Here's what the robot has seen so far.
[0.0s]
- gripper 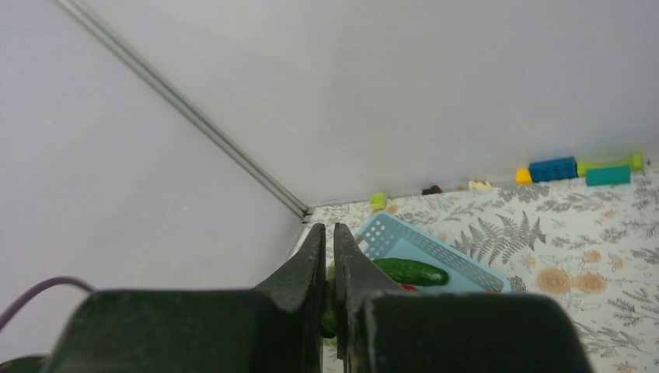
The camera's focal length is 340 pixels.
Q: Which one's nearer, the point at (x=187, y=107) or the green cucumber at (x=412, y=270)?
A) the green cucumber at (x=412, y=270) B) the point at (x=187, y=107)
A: A)
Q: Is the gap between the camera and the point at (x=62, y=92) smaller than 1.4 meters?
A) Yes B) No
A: A)
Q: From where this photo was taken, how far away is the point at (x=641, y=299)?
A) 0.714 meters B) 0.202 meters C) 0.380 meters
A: C)
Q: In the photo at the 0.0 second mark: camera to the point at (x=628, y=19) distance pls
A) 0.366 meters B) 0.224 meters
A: A)
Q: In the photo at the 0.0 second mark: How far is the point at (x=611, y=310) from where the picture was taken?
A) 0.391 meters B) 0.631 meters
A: A)
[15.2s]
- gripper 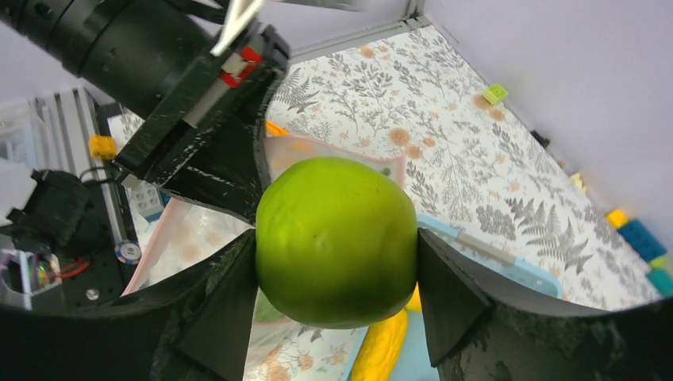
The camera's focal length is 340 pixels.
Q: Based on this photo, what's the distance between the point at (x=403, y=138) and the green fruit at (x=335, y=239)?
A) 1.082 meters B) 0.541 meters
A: B)
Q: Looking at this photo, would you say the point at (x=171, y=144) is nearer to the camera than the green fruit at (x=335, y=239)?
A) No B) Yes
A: A)
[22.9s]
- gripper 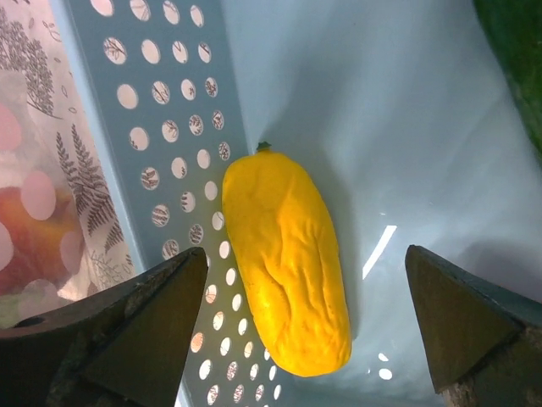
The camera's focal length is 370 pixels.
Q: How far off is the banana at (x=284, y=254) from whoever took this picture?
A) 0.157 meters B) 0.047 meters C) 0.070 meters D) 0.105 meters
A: A)
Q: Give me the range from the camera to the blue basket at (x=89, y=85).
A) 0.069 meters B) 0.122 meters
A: B)
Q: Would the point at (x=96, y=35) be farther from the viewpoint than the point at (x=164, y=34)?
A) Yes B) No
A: B)
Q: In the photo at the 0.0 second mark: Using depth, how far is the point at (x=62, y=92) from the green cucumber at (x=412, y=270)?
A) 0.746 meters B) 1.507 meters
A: A)
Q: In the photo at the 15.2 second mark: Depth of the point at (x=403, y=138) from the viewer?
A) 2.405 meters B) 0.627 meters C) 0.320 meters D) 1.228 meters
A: B)
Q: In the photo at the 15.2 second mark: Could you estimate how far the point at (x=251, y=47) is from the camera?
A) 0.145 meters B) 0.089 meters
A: A)
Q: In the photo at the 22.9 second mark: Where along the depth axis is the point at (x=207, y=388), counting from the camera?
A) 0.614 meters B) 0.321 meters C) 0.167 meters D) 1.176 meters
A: C)
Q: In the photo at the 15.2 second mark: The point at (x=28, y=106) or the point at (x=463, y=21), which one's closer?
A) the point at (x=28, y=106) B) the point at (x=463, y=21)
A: A)
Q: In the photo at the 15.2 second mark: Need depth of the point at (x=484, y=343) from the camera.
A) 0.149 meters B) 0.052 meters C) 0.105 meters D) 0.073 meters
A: D)
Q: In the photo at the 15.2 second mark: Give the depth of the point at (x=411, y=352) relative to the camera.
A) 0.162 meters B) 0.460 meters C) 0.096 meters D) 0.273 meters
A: B)
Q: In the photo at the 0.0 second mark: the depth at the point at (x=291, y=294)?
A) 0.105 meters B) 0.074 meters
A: B)
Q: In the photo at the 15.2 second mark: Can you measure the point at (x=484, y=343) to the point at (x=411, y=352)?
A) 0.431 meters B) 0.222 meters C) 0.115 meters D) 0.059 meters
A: A)
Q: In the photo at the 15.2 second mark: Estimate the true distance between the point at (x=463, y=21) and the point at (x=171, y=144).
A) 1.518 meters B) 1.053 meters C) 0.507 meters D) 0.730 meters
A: D)
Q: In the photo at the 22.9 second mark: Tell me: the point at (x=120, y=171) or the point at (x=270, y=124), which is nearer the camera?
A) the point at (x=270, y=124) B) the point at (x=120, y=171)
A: B)
